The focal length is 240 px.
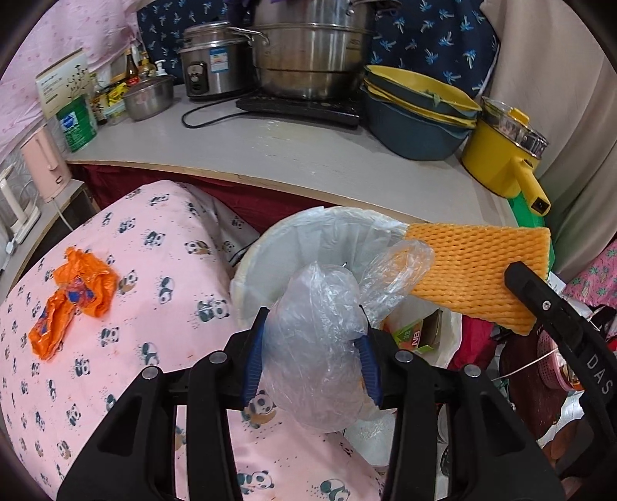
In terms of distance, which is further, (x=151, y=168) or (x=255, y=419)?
(x=151, y=168)

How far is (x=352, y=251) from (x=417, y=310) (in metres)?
0.130

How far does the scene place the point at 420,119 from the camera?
11.96 inches

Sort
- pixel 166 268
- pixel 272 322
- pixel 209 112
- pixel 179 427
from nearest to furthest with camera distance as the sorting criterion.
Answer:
pixel 272 322 → pixel 179 427 → pixel 166 268 → pixel 209 112

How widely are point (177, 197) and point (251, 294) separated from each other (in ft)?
0.738

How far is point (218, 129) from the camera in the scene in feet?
1.424

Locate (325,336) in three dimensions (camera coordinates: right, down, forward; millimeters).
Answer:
(8, 42, 110)

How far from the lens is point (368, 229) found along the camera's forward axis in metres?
0.314

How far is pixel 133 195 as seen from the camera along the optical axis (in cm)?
34.5

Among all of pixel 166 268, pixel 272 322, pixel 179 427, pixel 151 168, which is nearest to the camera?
pixel 272 322

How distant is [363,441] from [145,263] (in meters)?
0.946

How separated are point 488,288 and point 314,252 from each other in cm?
25.7

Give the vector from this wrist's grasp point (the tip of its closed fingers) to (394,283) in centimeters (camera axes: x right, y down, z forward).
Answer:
(5.4, -1.4, 1.4)

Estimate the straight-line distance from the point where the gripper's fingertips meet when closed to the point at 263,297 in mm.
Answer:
173

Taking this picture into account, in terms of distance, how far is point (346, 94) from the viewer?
447 mm

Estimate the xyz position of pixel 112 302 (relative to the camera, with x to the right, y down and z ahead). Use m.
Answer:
(-0.257, 0.068, 0.225)

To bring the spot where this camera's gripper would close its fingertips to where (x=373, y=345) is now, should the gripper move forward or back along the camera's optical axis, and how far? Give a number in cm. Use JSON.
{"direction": "back", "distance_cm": 4.4}

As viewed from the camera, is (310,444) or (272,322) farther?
(310,444)

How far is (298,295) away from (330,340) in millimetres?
28

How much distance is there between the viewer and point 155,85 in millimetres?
468

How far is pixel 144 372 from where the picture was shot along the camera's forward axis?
0.199 ft

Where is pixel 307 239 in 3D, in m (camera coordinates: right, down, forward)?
(-0.002, -0.015, 0.330)

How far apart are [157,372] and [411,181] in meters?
0.389

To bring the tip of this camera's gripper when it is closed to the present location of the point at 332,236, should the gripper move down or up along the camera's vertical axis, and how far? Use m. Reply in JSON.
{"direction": "up", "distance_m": 0.054}

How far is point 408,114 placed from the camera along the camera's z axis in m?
0.309

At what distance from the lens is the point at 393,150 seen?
39.9 cm

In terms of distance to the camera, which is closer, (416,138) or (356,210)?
(356,210)
